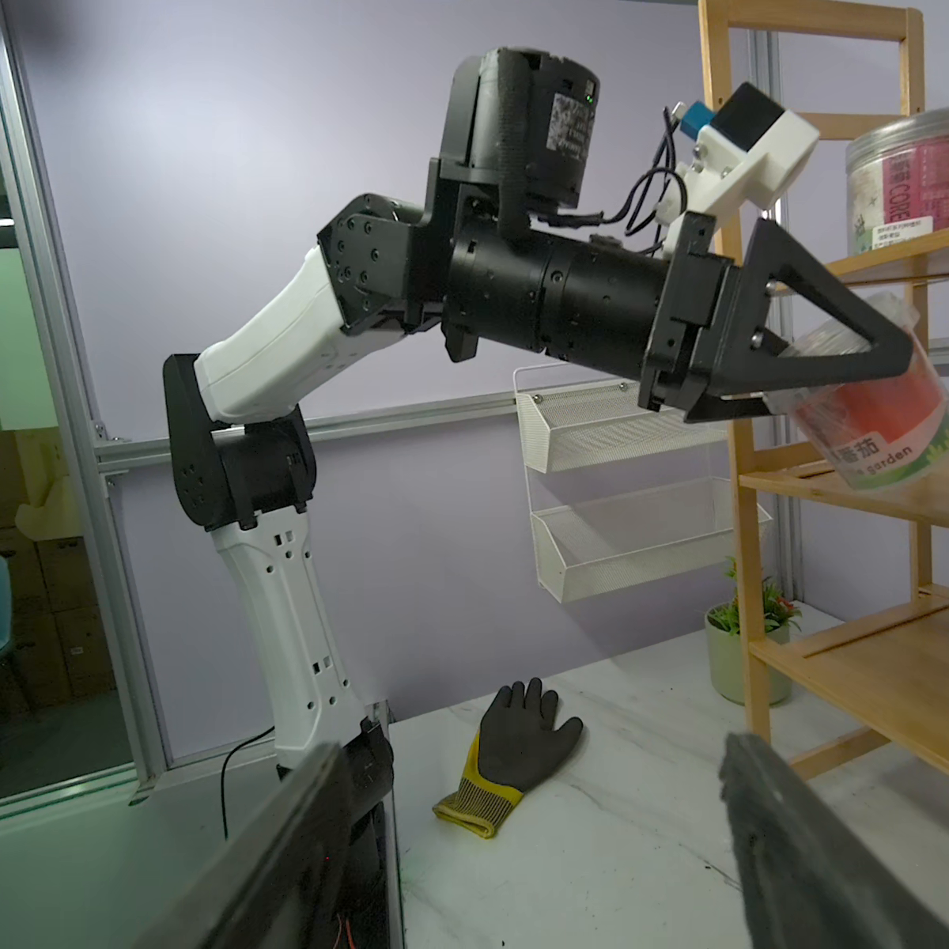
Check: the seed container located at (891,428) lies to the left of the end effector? No
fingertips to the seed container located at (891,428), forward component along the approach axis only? 15.6 centimetres
